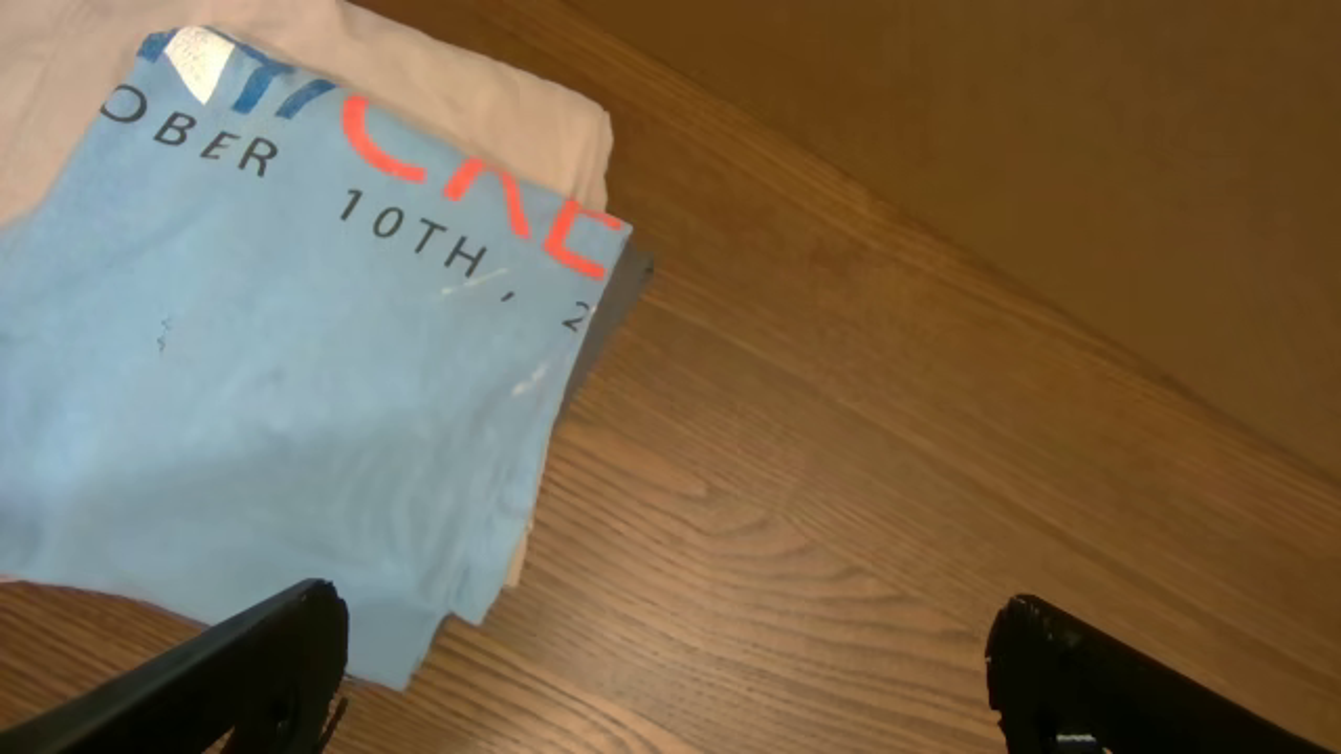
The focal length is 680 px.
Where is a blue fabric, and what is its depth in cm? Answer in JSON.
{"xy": [281, 388], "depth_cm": 26.5}
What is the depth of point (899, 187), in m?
0.473
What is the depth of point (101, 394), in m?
0.249
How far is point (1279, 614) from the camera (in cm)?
47.4
